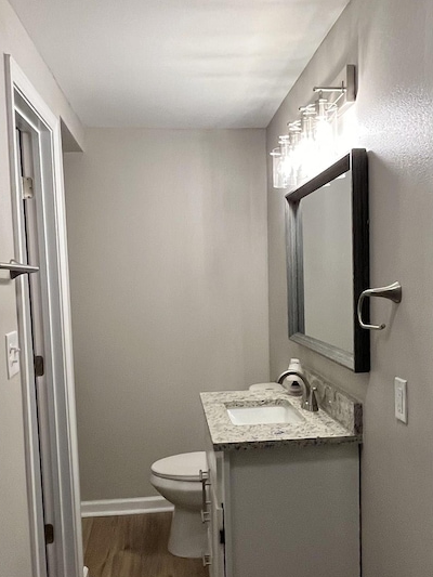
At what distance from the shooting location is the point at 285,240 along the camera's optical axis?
286 centimetres

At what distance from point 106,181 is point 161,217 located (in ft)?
1.22

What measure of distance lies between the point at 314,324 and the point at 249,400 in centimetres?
44

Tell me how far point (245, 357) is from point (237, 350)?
2.6 inches

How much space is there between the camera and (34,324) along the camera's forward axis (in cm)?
249

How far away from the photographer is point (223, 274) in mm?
3487

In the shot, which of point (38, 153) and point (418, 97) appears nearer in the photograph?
point (418, 97)

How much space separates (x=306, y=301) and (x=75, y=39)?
4.45 ft

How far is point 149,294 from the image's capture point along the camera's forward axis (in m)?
3.45

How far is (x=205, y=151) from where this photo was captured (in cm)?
346

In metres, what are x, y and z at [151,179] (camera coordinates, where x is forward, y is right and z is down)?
(3.43, -0.38, -0.63)

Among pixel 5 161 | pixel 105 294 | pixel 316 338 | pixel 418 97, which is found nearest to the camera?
pixel 418 97

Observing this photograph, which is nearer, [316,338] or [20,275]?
[20,275]

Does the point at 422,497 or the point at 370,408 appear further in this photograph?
the point at 370,408

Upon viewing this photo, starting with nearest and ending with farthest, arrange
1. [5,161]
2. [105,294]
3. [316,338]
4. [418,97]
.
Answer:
[418,97] → [5,161] → [316,338] → [105,294]

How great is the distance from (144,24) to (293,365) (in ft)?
4.83

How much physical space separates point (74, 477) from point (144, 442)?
93 cm

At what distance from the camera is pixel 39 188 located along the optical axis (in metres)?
2.45

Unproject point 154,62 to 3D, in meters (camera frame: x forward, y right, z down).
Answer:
(2.37, -0.25, -0.89)

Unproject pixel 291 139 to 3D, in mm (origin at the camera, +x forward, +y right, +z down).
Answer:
(2432, 310, -610)

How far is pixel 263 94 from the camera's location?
283 centimetres

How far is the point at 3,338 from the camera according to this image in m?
1.62

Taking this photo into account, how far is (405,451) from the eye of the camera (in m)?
1.52
